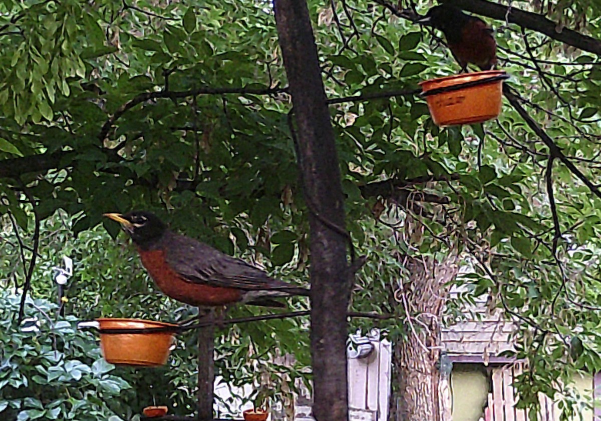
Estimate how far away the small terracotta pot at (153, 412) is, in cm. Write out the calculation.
Edge pixels: (142, 412), (167, 411)
Real size ≈ 2.5 cm
Size in pixels = √((167 − 142)² + (412 − 411)²) = 25 px
Focal length ≈ 2740 px
Depth = focal length × real size ÷ size in pixels = 2740 × 2.5 ÷ 25 = 274.0 cm
